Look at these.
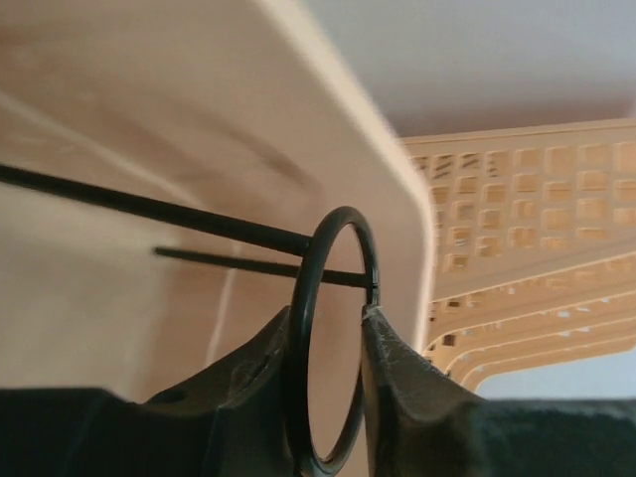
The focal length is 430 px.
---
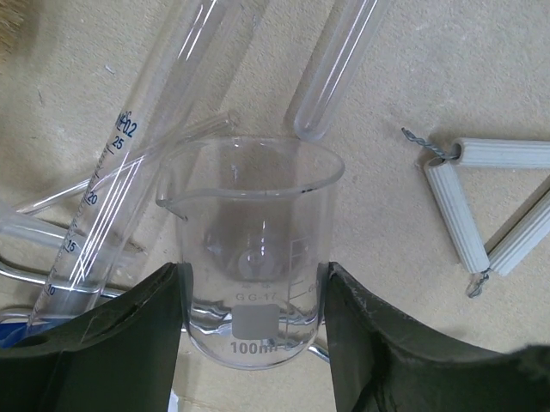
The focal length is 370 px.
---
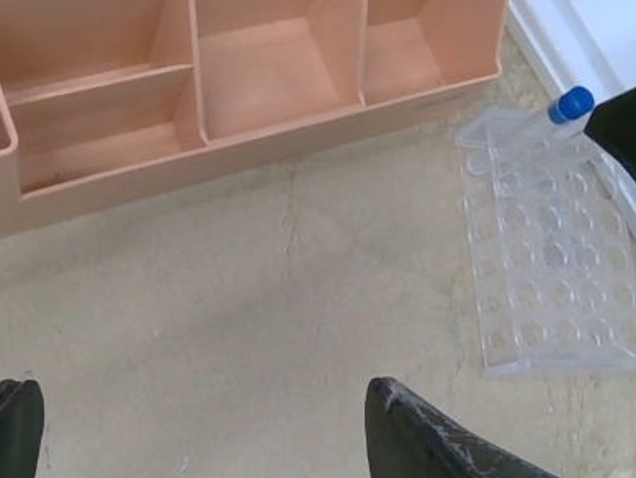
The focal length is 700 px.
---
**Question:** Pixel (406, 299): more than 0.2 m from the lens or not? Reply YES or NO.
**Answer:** YES

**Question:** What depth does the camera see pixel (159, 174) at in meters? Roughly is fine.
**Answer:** 0.30

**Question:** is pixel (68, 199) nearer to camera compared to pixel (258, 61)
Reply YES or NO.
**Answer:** YES

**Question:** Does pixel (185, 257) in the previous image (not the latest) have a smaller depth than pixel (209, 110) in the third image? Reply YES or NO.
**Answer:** YES

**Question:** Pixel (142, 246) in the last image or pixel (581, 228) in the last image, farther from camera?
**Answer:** pixel (581, 228) in the last image

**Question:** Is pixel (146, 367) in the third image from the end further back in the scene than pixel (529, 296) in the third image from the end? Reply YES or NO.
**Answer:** NO

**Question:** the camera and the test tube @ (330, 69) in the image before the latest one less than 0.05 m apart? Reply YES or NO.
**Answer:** NO

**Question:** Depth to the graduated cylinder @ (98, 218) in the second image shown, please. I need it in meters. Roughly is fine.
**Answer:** 0.16

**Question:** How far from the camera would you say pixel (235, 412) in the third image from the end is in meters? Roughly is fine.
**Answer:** 0.06

